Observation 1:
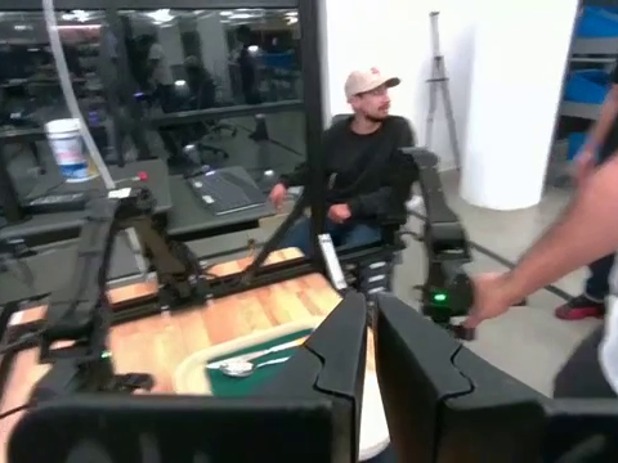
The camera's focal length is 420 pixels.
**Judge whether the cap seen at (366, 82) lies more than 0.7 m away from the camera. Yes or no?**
yes

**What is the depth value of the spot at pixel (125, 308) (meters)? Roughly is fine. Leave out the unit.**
1.0

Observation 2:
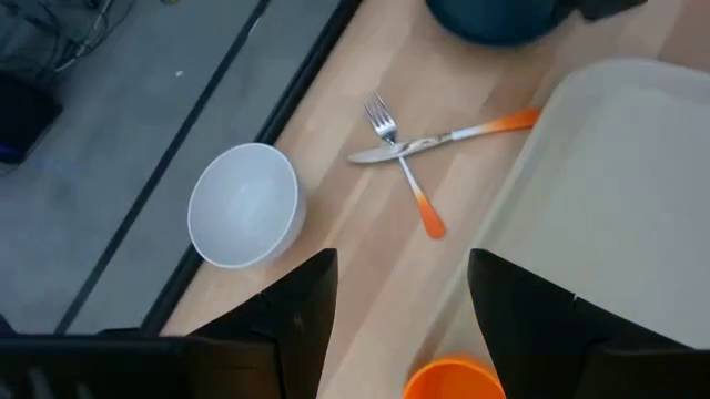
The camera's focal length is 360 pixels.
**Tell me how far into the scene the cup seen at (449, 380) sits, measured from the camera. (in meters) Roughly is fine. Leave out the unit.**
0.3

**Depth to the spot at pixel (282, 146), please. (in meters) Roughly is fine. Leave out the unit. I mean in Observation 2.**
0.5

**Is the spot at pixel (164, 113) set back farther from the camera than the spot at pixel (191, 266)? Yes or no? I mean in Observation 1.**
yes

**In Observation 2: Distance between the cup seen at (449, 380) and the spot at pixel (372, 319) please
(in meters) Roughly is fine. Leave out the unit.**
0.1

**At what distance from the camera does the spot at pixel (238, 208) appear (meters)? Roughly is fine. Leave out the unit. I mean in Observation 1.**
1.4

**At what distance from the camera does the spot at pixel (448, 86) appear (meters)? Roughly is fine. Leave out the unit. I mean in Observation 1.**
3.7

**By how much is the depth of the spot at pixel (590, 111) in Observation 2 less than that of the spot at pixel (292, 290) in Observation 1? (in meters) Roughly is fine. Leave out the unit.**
0.7

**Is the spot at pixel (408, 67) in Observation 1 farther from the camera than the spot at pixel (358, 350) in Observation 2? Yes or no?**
yes

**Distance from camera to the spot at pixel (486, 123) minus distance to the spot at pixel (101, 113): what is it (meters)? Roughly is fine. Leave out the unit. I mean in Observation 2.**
-1.8

